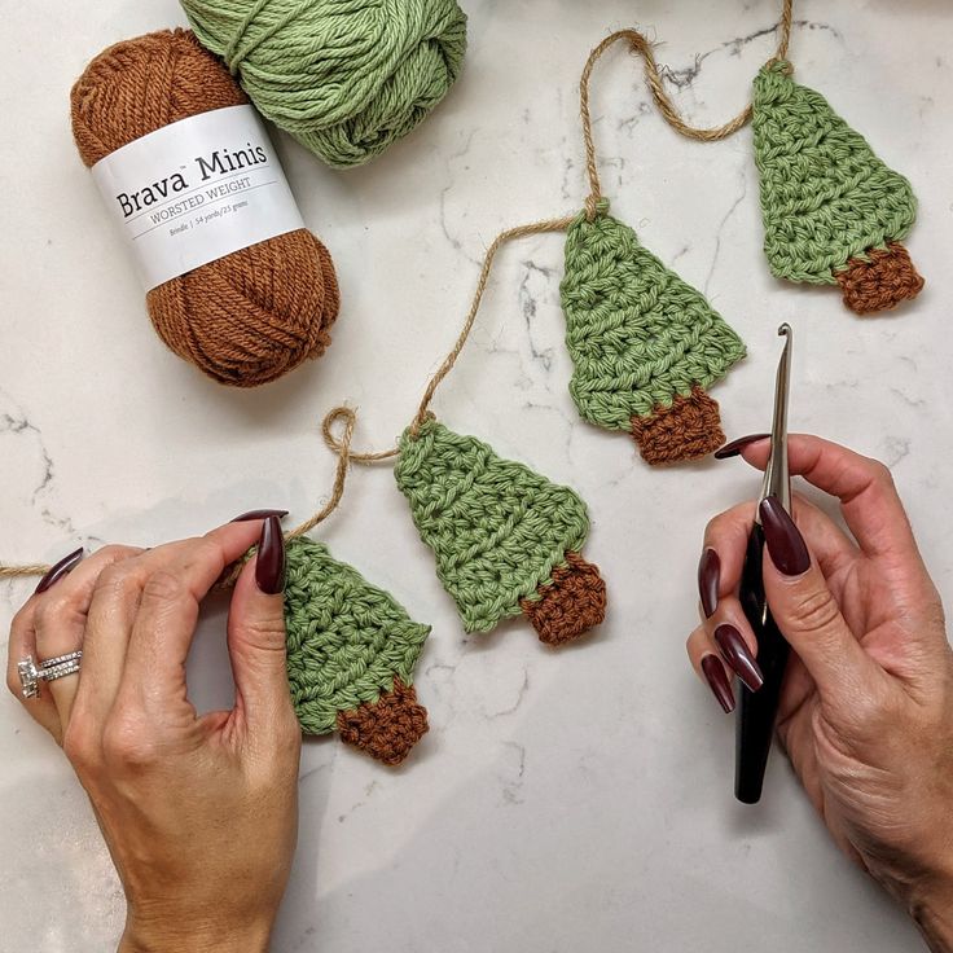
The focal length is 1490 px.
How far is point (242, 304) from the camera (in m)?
0.46
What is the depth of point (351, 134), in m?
0.47
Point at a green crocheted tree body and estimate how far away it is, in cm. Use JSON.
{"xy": [820, 183], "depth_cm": 49.1}
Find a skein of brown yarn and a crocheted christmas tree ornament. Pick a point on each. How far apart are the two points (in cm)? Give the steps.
Skein of brown yarn: pixel (237, 286), depth ~ 46.1 cm
Crocheted christmas tree ornament: pixel (641, 342), depth ~ 49.5 cm
Gap across the image ~ 12.9 cm
Depth gap = 49.5 - 46.1 = 3.4 cm
Straight-line distance = sqrt(gap across the image**2 + depth gap**2) = sqrt(12.9**2 + 3.4**2) = 13.3 cm
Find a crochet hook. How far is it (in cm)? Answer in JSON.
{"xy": [758, 607], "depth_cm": 46.1}
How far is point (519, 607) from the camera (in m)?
0.49
